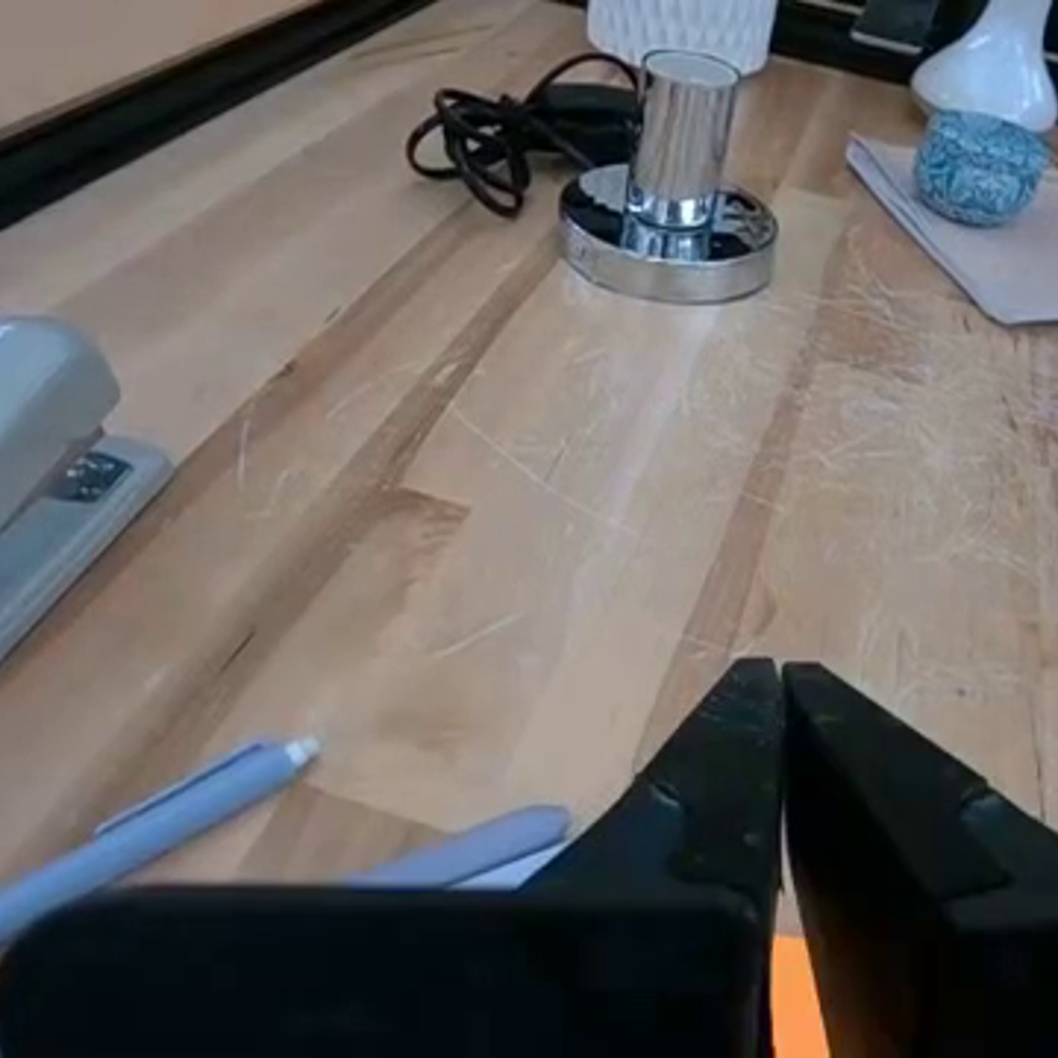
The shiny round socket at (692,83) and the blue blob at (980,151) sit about 16.8cm from each other.
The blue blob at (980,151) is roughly 6.2cm across.
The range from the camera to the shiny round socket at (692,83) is 37.3cm.
